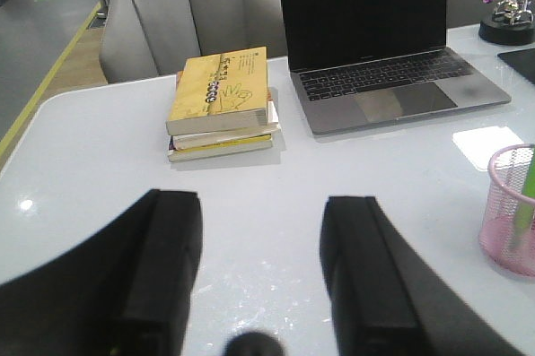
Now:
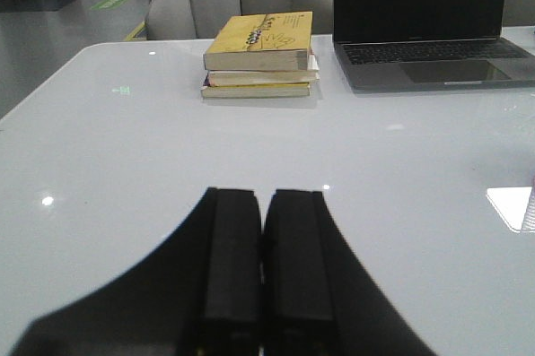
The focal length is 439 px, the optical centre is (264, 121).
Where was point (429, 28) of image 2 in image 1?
[379, 46]
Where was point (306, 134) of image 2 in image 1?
[274, 199]
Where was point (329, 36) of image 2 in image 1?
[285, 59]
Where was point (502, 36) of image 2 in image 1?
[447, 45]
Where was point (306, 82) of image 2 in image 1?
[268, 134]
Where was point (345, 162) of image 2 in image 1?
[312, 233]
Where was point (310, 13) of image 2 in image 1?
[263, 49]
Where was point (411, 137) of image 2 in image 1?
[370, 192]
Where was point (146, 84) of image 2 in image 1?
[113, 149]
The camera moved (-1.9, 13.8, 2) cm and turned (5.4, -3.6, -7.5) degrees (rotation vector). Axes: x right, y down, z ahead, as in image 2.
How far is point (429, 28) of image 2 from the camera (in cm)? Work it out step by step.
Match in image 1: (379, 46)
Lens distortion: small
Without the rotation = (379, 46) rotated by (-5.4, 3.6, 7.5) degrees = (414, 104)
Shift in y = 104 - 28 = 76 px
Pixels from centre = 104 - 121 = -17 px
Depth = (focal length × move down - pixels from centre × move ahead) / shift = (439 × 13.8 - (-17) × 2) / 76 = (6058.2 - (-34)) / 76 = 6092.2 / 76 = 80.2 cm
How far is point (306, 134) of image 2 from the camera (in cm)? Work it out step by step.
Match in image 1: (274, 199)
Lens distortion: small
Without the rotation = (274, 199) rotated by (-5.4, 3.6, 7.5) degrees = (289, 245)
Shift in y = 245 - 134 = 111 px
Pixels from centre = 245 - 121 = 124 px
Depth = (focal length × move down - pixels from centre × move ahead) / shift = (439 × 13.8 - 124 × 2) / 111 = (6058.2 - 248) / 111 = 5810.2 / 111 = 52.3 cm
